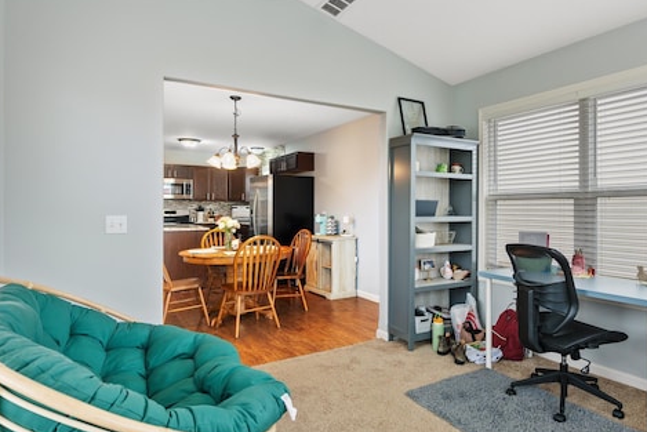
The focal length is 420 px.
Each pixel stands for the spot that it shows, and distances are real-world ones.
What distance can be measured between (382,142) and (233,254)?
1961mm

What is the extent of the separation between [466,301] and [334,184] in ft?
9.84

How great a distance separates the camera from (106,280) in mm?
2771

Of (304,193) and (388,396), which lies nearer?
(388,396)

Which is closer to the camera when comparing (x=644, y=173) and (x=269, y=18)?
(x=644, y=173)

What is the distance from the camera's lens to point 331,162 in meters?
6.24

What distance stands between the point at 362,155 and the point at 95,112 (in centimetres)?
344

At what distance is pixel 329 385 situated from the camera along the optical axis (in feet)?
9.23

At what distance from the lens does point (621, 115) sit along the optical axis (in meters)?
2.70

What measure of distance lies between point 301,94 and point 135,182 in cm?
135

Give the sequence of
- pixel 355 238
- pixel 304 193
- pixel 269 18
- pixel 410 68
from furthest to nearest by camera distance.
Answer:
pixel 304 193 > pixel 355 238 > pixel 410 68 > pixel 269 18

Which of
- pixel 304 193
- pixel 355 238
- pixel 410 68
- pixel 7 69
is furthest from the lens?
pixel 304 193

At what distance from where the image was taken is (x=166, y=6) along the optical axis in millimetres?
2862

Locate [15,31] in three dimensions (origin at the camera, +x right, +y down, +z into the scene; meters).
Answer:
(-1.74, -1.06, 2.56)

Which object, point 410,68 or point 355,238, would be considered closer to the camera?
point 410,68

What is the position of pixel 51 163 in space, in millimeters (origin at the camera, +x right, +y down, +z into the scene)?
(-1592, -313, 2647)

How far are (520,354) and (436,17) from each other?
2678mm

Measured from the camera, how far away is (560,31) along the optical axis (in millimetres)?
2844

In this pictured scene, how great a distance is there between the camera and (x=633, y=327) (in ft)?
8.62

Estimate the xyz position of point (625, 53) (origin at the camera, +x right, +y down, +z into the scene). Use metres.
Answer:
(2.05, -1.10, 2.63)

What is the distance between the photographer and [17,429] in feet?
3.58

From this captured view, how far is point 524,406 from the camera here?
241cm

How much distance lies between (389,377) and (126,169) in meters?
2.24
